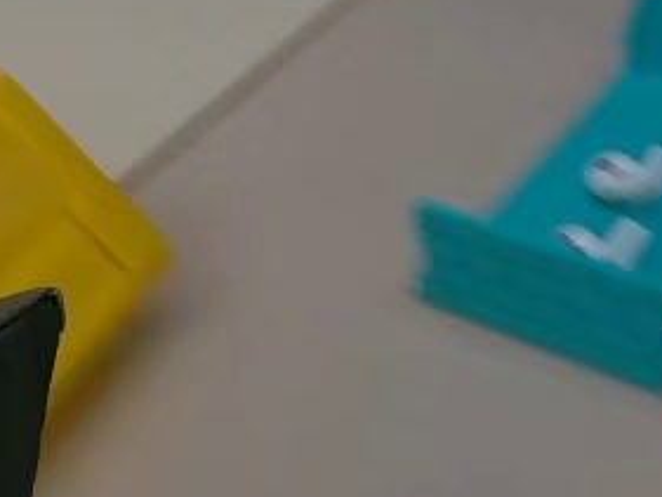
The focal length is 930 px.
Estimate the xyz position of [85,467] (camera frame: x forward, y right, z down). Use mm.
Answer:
(215, -58, 52)

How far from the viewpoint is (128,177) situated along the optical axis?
0.31m

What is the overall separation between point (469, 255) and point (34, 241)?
0.11m

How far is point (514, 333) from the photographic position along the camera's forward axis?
23.6cm

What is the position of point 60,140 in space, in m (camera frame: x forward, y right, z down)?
(0.222, -0.065, -0.026)

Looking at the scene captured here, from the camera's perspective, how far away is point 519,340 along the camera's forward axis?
0.24 meters

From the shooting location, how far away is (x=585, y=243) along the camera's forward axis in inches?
9.76

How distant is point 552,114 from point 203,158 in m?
0.12

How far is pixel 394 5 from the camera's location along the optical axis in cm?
39.9

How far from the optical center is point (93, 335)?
0.706 ft

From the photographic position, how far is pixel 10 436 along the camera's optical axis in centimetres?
7.8

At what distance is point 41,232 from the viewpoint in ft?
0.76

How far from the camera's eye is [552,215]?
0.27 meters

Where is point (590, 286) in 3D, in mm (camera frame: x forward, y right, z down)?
(216, 59, 9)
